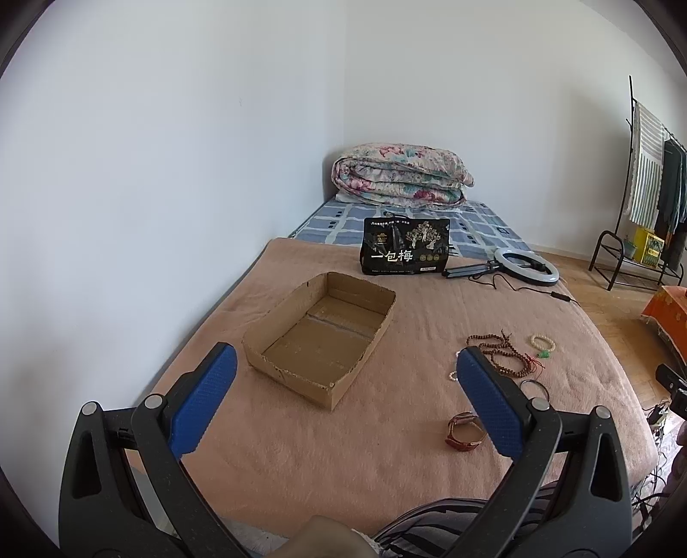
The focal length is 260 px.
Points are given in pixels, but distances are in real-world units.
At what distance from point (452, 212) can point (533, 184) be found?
90.2 cm

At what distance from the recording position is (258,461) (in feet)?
0.860

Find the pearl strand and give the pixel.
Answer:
(452, 374)

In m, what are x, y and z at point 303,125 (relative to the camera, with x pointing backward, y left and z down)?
(-0.942, 0.163, -0.583)

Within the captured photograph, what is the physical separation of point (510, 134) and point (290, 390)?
1.991 meters

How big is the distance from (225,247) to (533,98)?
2.122m

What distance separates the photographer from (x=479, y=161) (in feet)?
5.141

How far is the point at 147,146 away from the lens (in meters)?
0.297

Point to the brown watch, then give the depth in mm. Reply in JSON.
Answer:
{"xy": [464, 432], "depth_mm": 299}

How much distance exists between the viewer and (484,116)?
1.403 metres

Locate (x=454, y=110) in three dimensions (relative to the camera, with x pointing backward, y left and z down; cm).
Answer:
(-143.4, -74.0, -108.3)

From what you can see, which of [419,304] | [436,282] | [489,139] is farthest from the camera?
[489,139]

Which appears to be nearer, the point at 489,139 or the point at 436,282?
the point at 436,282

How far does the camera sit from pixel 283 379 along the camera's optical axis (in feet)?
1.152

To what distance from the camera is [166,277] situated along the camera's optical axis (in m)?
0.398

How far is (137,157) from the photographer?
282 millimetres

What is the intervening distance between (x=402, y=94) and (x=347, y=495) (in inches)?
76.02

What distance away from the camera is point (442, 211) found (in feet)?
4.364

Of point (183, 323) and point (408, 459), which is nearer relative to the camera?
point (408, 459)
